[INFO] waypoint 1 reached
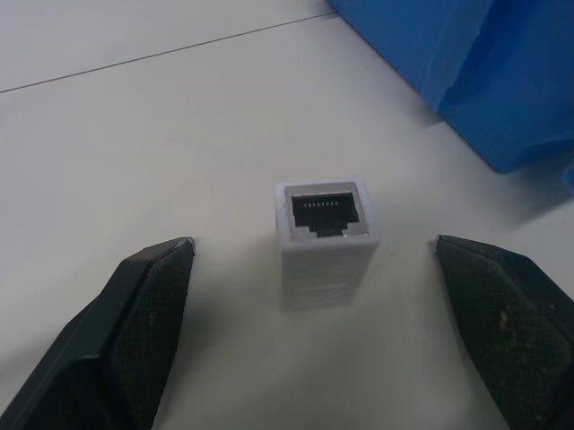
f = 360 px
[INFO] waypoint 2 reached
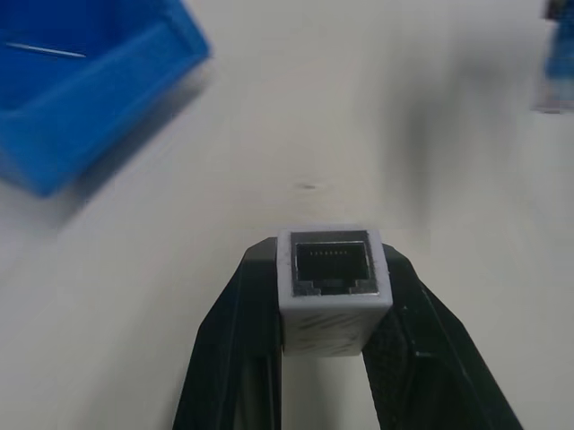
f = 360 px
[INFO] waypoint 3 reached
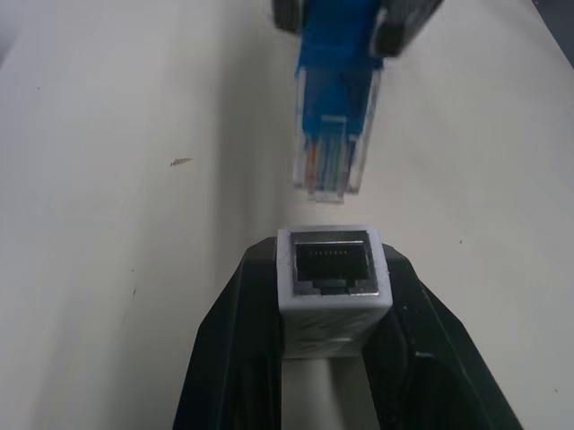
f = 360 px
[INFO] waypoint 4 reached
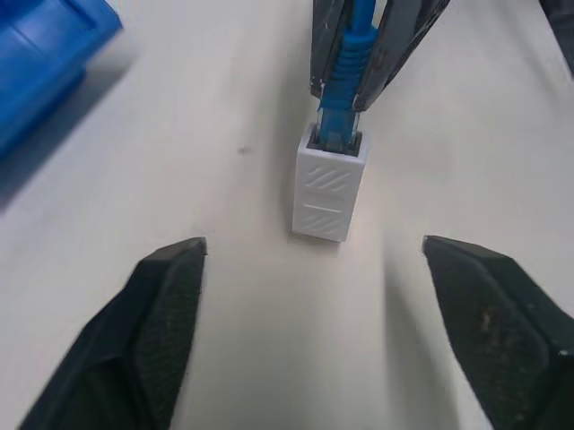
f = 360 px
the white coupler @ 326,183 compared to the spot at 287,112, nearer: the white coupler @ 326,183
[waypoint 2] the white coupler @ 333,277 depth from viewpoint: 7.0 cm
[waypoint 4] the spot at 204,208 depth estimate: 13.9 cm
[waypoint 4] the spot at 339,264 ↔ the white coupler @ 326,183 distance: 3.2 cm
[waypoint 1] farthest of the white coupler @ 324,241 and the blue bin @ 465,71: the blue bin
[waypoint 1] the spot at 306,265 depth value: 8.0 cm
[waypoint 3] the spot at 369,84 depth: 6.4 cm
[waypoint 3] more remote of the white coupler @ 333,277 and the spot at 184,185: the spot at 184,185
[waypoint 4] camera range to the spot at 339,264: 12.5 cm
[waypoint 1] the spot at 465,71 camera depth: 11.1 cm
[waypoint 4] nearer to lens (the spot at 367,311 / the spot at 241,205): the spot at 367,311
